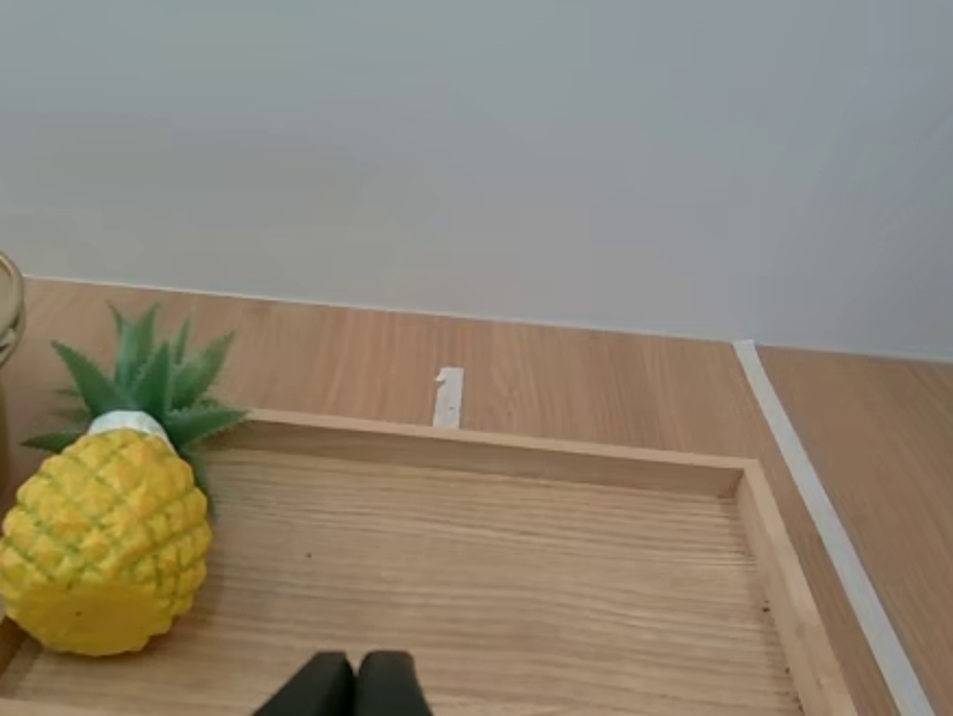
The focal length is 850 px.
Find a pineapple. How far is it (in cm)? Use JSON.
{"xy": [105, 532], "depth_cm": 22.7}
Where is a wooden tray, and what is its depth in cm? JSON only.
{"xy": [603, 608], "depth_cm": 29.3}
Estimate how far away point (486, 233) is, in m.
0.46
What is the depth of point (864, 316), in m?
0.47
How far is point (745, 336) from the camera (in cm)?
48.2
